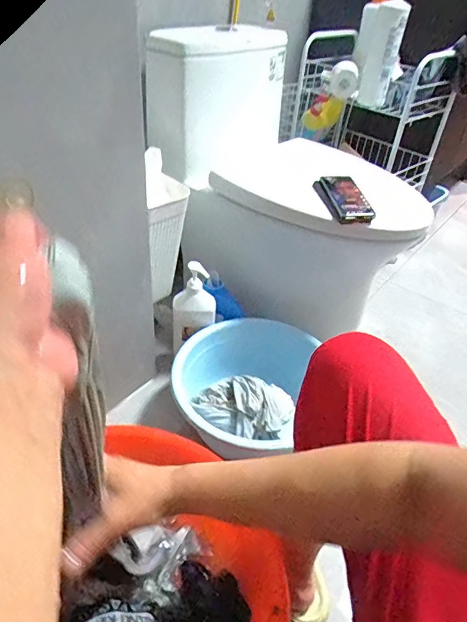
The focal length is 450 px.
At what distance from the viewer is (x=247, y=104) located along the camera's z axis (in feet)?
3.671

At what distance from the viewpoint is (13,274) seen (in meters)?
0.195

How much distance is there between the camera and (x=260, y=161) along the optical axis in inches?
47.67

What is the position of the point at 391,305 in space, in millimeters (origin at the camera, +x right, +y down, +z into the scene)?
(471, -17, 1342)

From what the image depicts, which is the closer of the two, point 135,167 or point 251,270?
point 135,167

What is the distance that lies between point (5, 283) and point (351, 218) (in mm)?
768

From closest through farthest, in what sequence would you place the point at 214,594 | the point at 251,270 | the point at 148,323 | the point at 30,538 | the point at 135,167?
the point at 30,538 → the point at 214,594 → the point at 135,167 → the point at 148,323 → the point at 251,270

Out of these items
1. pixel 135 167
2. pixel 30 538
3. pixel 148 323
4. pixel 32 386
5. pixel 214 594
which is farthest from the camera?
pixel 148 323

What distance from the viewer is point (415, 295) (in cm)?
144.5

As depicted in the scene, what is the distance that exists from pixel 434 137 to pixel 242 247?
677 millimetres

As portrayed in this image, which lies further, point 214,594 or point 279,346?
point 279,346

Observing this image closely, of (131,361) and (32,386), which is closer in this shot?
(32,386)

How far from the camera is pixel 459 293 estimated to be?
4.864ft

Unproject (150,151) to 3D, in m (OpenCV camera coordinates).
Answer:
(-0.181, -0.348, 0.981)

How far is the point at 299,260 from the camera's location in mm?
1041

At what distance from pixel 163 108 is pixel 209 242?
0.317m

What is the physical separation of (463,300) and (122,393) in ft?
3.613

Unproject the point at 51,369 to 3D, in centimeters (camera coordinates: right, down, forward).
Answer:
(-8.1, 2.6, 19.9)

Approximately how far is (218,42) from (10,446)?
3.535ft

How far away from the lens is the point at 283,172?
46.16 inches

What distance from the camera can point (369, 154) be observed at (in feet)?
4.752

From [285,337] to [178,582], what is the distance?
0.514 metres

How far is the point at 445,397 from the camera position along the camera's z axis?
1.183 meters
